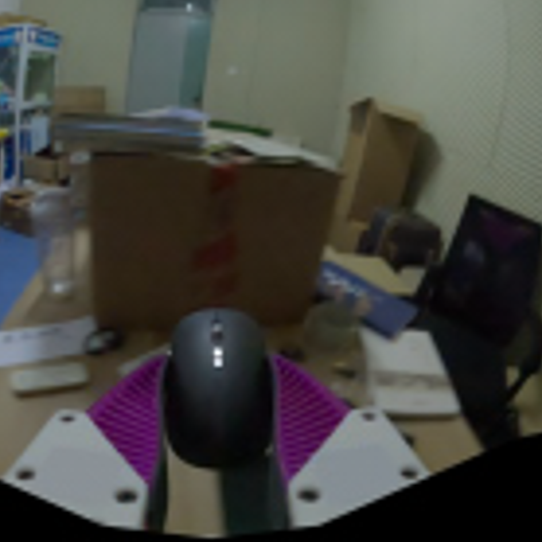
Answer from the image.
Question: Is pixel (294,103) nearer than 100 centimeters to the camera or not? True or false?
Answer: false

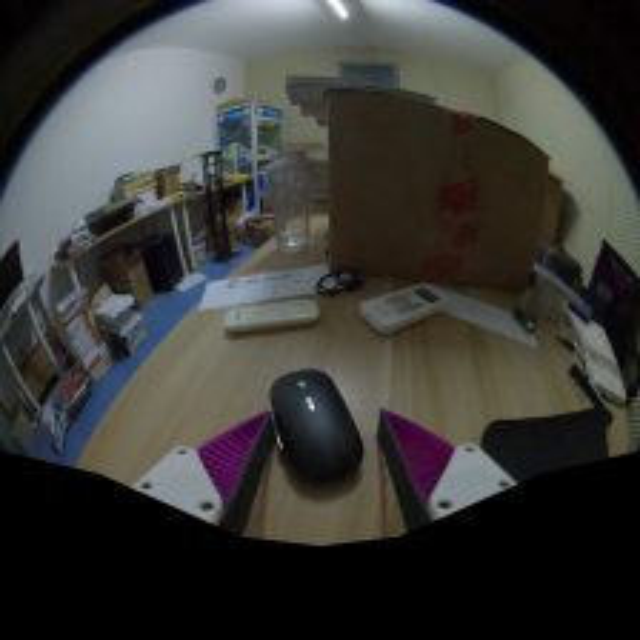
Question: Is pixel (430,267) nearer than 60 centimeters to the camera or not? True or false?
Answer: true

